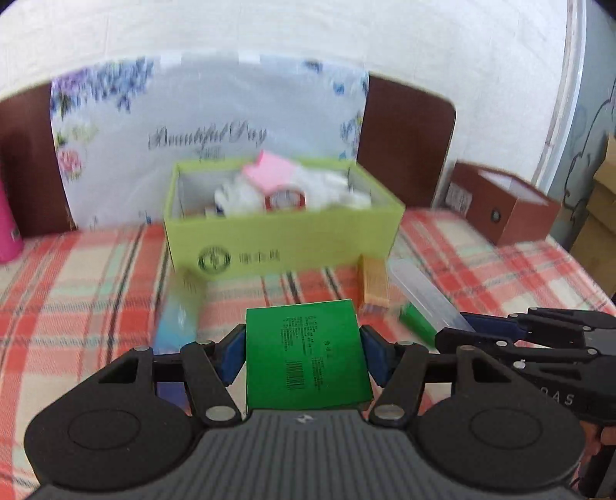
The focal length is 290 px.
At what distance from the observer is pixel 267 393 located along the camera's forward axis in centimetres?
11.4

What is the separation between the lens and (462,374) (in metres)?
0.072

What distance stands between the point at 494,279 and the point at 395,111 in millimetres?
330

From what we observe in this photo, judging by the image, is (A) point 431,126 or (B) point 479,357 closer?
(B) point 479,357

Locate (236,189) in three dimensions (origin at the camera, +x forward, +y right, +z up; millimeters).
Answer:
(362, -88, 93)

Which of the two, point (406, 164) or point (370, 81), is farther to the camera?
point (406, 164)

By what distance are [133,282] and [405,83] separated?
50.9 centimetres

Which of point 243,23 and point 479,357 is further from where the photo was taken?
point 243,23

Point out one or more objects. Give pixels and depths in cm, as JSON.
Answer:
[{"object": "brown box", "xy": [504, 204], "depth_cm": 43.9}, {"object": "open lime-green cardboard box", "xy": [281, 239], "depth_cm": 31.1}, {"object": "floral bag", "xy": [208, 127], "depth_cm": 35.8}, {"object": "dark green box", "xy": [306, 354], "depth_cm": 13.1}]

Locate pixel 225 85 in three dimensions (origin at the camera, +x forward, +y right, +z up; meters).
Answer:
(0.328, -0.107, 0.240)

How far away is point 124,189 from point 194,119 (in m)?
0.152

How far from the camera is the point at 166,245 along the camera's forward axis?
14.26 inches

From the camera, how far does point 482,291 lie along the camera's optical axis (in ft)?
1.230

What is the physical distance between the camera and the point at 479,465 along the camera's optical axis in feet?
0.122

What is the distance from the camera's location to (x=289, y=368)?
126 mm

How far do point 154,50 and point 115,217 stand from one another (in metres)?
0.268

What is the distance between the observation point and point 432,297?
192 millimetres

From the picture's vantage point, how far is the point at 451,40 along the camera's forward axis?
1.216ft
